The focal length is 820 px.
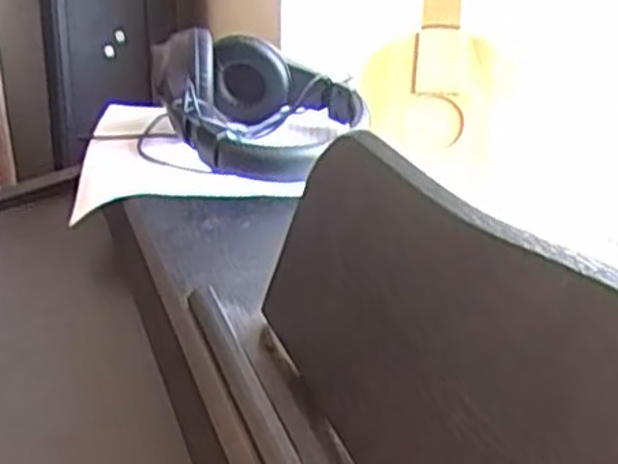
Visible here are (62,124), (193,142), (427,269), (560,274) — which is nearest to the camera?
(560,274)

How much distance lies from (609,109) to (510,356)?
1.949ft

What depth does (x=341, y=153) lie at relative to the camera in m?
0.414

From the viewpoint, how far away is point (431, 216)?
0.342 meters

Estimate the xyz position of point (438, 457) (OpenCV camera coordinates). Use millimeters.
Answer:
(49, 85, 310)

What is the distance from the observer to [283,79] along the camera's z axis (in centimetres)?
75.9

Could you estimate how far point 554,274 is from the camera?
276 mm

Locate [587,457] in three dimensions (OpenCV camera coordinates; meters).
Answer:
(0.084, 0.068, 0.249)

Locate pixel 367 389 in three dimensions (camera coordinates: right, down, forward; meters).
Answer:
(0.026, 0.069, 0.361)

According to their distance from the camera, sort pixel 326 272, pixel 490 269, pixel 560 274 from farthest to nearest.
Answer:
pixel 326 272, pixel 490 269, pixel 560 274

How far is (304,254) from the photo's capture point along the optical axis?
1.453 feet

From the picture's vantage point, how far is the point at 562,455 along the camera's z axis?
0.259 meters

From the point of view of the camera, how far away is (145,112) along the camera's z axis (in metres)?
0.784

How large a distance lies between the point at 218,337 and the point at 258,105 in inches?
15.08

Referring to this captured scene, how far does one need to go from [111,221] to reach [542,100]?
41.7 centimetres

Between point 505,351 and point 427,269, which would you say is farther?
point 427,269

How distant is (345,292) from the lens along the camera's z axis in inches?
15.75

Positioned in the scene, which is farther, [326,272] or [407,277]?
[326,272]

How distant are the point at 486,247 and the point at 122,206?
0.409 metres

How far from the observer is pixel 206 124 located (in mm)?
634

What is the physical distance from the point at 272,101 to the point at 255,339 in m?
0.370

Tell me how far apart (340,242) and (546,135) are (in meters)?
0.467

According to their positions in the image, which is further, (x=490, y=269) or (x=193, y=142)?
(x=193, y=142)
